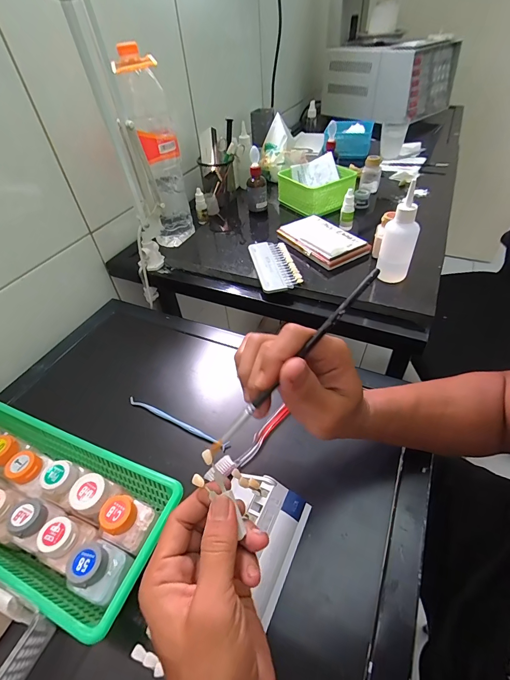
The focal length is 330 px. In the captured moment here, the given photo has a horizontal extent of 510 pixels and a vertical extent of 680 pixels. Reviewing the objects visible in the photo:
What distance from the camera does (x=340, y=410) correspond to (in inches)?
10.01

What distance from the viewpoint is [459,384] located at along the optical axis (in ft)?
1.261

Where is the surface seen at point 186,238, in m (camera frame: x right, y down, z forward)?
(-0.149, -0.222, 0.716)

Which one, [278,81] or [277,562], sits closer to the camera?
[277,562]

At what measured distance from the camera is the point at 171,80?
40.03 inches

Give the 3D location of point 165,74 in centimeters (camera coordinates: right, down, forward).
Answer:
(-27.7, -81.7, 101.0)

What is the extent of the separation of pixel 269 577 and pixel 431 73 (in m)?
1.713

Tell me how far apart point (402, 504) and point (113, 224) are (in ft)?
2.403

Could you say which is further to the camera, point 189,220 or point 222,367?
point 189,220

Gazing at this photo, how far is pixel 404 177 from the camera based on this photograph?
2.689 ft

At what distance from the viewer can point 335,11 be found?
49.41 inches

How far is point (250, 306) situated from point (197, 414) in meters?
0.205

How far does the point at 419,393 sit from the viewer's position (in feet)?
1.156

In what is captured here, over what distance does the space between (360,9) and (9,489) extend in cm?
188.9

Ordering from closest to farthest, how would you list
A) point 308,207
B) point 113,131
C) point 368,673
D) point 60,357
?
point 368,673
point 113,131
point 60,357
point 308,207

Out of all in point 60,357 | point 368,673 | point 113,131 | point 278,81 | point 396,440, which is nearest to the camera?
point 368,673

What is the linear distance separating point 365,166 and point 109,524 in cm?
83.1

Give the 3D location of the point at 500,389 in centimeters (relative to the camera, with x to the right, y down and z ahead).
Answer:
(28.1, 5.6, 37.4)

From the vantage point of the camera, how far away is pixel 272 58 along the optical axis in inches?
41.60

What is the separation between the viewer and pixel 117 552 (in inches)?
12.03

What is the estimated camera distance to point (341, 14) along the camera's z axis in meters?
1.272

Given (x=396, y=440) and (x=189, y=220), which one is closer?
(x=396, y=440)

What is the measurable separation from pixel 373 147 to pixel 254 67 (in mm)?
472
